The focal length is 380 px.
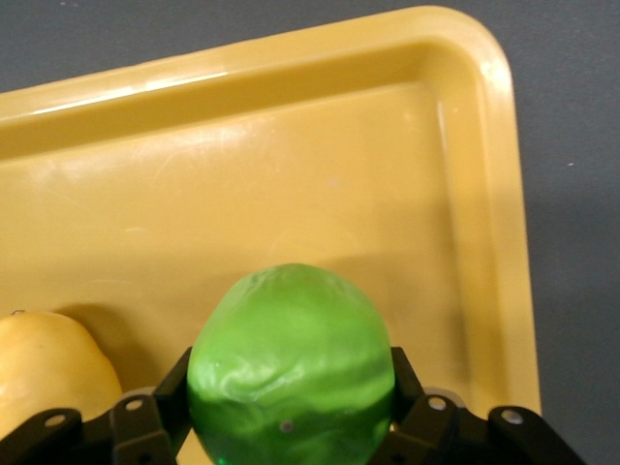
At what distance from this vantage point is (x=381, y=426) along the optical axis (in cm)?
11.7

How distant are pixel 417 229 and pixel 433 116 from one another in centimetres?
5.6

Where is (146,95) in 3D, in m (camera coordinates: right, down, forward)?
(-0.072, -0.060, 0.162)

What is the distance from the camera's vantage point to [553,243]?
0.644 ft

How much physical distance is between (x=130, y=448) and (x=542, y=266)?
20.2 centimetres

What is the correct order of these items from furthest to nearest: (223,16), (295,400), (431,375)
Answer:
(431,375)
(223,16)
(295,400)

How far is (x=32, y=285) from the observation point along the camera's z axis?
208 mm

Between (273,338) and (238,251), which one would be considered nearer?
(273,338)

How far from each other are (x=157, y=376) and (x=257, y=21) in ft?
0.652

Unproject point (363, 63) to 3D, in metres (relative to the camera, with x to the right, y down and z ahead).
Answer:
(0.022, -0.075, 0.164)

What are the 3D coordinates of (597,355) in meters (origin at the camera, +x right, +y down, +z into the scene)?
(0.158, 0.067, 0.206)

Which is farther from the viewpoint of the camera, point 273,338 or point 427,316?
point 427,316

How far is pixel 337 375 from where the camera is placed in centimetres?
11.1

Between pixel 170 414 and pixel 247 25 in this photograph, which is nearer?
pixel 170 414

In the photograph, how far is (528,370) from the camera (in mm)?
176

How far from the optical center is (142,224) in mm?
200

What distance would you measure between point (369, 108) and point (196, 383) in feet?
0.473

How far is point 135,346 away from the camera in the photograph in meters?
0.211

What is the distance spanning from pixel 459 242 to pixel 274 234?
95 millimetres

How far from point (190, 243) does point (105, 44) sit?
0.360ft

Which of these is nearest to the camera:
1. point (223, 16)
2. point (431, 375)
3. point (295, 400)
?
point (295, 400)

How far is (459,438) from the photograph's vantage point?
9.9 cm

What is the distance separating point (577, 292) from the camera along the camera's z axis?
0.657 feet
